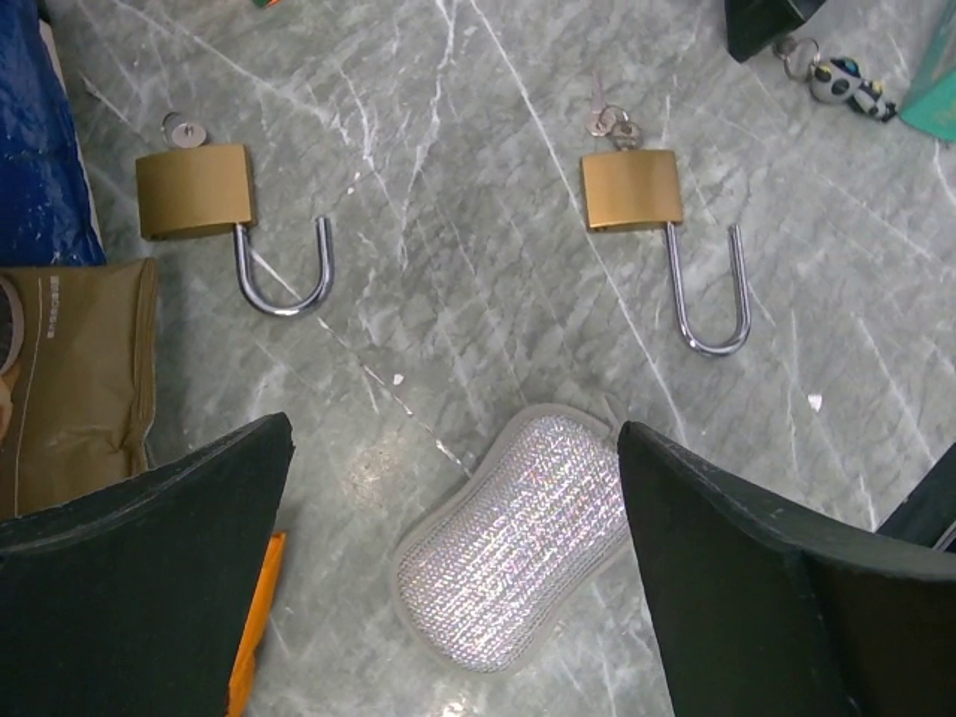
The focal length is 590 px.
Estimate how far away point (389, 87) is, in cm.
37.1
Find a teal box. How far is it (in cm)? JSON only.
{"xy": [928, 111], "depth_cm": 34.7}
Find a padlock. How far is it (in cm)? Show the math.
Pixel: (632, 187)
Edge pixels: (584, 194), (678, 186)
Span in pixels = √((678 − 584)² + (194 − 186)²) = 94 px
Actual span ≈ 5.6 cm
Depth = focal length × actual span ÷ span in pixels = 590 × 5.6 ÷ 94 = 35.1 cm
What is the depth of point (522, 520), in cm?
31.5
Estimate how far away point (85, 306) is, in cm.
29.6
